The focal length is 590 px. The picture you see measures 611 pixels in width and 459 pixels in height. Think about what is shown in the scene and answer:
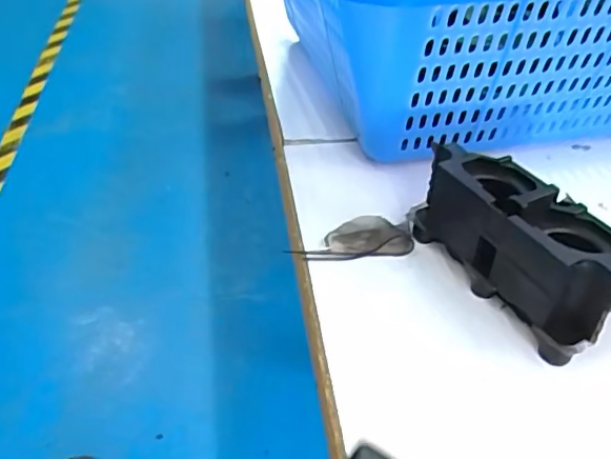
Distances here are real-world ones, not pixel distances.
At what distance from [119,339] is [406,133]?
1057 mm

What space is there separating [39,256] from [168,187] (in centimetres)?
42.7

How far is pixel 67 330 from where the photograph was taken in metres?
1.240

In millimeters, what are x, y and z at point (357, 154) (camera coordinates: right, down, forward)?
(33, -47, 371)

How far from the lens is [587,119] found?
0.355 metres

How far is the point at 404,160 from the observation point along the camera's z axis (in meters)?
0.348

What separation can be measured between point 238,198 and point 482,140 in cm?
137.4

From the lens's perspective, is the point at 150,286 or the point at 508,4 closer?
the point at 508,4

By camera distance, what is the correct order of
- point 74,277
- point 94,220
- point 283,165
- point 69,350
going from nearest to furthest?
point 283,165
point 69,350
point 74,277
point 94,220

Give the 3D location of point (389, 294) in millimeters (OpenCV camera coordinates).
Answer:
(42, 32, 294)

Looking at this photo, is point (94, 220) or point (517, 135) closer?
point (517, 135)

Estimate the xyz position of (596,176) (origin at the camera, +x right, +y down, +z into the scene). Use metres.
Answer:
(0.189, -0.034, 0.376)

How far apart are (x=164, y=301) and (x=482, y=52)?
1.146m

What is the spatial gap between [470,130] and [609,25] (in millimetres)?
86

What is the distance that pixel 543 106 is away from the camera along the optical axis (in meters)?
0.335

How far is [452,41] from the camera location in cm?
28.0

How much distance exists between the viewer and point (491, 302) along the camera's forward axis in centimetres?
27.0

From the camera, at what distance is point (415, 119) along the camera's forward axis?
1.048 ft

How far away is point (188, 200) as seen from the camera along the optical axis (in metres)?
1.678

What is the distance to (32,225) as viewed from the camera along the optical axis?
147.3 cm

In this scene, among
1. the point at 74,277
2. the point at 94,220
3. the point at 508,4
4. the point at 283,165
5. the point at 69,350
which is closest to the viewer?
the point at 508,4

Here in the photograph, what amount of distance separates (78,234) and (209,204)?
0.361 meters
